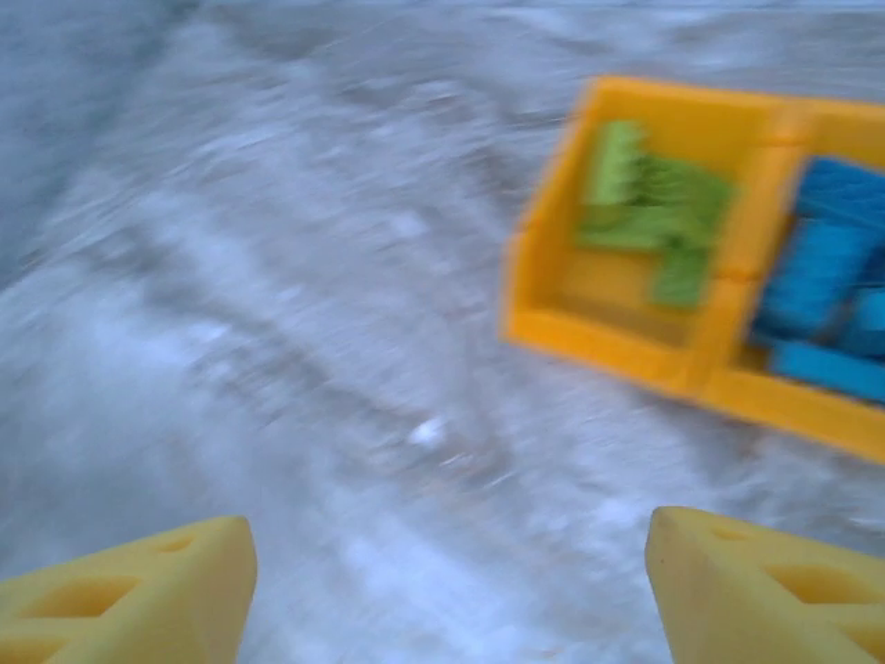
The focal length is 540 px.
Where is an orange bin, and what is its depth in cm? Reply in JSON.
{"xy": [578, 305], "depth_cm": 37.7}
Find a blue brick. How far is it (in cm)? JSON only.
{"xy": [799, 360], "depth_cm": 29.0}
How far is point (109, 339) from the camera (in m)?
0.50
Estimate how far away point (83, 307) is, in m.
0.53
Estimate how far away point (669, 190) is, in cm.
36.4
